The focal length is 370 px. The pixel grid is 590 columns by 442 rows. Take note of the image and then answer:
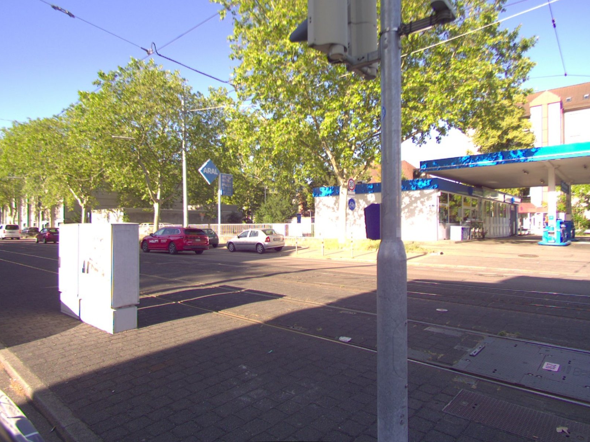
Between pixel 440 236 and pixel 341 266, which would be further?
pixel 440 236

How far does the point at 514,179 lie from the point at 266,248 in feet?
65.2

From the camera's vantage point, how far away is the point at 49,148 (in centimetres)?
3761

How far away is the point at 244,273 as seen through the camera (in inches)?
419

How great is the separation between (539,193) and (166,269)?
53.5 meters

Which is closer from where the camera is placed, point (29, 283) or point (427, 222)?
point (29, 283)

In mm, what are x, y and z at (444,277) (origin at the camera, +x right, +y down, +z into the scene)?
(4014, 1472, 9865)

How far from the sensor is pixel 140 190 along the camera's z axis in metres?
36.2

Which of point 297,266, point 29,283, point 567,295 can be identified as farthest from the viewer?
point 297,266

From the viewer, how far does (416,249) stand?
18707 millimetres

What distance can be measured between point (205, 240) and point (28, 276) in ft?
28.3

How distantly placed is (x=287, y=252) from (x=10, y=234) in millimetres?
40676

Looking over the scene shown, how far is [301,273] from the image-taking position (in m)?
10.6

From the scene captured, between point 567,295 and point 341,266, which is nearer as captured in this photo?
point 567,295

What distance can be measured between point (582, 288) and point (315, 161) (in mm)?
18968

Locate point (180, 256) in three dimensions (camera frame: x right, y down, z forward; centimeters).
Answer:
(-577, 171, 1847)

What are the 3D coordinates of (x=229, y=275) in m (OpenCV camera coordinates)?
(-1.82, 1.48, 10.31)

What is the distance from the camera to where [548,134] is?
1947 inches

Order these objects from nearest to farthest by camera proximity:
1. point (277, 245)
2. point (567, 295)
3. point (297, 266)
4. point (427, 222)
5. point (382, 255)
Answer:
point (567, 295), point (297, 266), point (382, 255), point (277, 245), point (427, 222)

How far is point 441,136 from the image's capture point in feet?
67.9

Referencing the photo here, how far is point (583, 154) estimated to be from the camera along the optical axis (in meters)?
17.9

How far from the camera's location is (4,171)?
53444 mm

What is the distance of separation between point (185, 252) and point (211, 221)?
37.1 metres
